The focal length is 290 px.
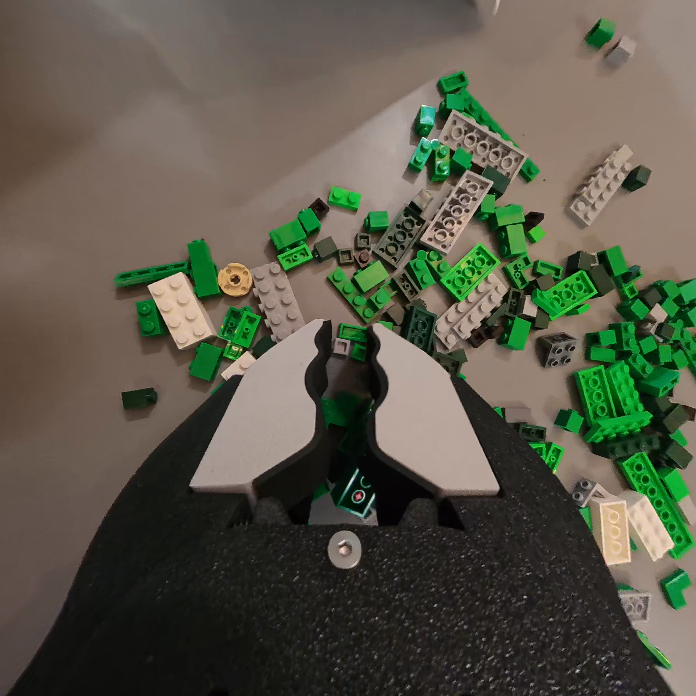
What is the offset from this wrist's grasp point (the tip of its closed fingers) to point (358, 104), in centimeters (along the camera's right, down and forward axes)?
(0.5, -12.2, 1.4)

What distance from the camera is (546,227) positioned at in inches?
6.69

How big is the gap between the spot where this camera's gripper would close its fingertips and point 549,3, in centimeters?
23.3

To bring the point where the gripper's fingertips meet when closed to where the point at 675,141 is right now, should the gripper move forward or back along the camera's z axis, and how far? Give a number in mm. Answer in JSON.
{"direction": "forward", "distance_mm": 40}

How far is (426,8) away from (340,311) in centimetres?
18.0

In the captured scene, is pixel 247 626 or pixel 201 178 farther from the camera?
pixel 201 178

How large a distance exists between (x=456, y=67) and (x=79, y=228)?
21.6 centimetres

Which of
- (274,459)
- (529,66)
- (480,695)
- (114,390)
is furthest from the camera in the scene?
(529,66)

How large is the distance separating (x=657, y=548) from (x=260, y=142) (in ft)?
0.992

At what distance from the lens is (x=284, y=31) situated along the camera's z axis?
153mm

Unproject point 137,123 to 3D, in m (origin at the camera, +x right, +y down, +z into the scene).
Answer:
(-0.103, -0.109, 0.142)

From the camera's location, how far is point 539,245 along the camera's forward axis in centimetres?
16.9

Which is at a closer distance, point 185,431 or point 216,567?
point 216,567

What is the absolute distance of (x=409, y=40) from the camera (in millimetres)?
163

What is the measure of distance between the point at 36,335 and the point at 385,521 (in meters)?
0.188

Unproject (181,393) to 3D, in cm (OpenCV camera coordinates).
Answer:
(-8.0, 2.2, 14.1)

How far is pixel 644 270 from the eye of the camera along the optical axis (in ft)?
0.581

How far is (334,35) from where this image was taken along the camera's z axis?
0.515ft

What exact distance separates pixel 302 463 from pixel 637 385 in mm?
206

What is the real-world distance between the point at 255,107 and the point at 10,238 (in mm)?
131

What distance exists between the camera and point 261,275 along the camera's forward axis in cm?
14.2

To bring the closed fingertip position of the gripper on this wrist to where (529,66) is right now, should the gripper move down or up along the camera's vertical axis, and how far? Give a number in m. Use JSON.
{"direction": "up", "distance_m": 0.156}

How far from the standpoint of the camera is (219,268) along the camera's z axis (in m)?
0.145

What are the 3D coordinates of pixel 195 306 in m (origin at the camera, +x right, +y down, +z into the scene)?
(-0.070, -0.019, 0.134)

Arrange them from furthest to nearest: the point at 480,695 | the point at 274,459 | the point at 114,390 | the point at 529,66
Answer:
the point at 529,66 → the point at 114,390 → the point at 274,459 → the point at 480,695

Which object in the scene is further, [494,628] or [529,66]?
[529,66]

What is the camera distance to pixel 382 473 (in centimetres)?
7.1
